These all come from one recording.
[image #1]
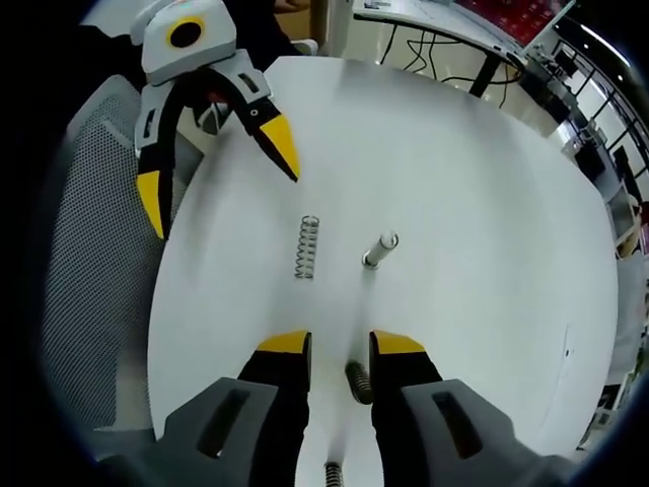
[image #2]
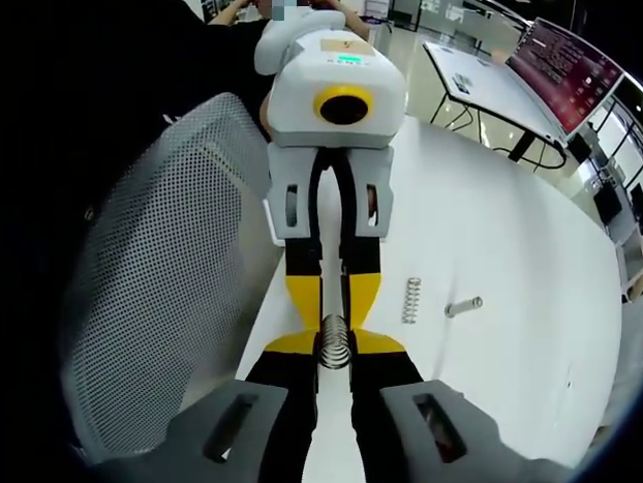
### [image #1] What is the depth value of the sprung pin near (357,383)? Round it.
approximately 0.11 metres

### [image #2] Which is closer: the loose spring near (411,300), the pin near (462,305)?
the pin

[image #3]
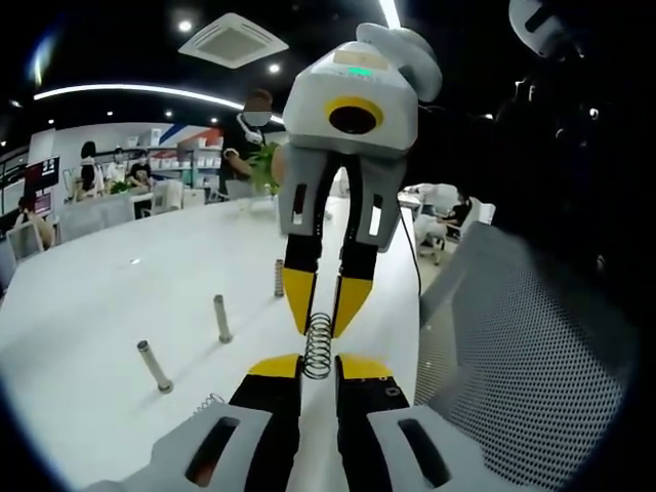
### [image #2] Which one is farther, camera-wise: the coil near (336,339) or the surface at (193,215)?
the surface at (193,215)

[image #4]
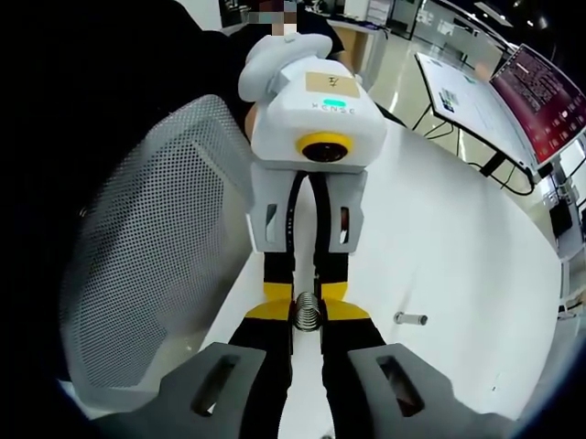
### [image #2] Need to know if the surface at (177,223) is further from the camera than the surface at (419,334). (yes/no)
no

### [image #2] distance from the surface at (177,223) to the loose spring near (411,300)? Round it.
approximately 0.25 metres

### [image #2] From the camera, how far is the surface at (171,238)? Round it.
approximately 0.16 metres

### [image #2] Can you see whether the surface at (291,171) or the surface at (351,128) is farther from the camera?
the surface at (291,171)

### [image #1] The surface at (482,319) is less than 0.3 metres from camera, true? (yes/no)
yes

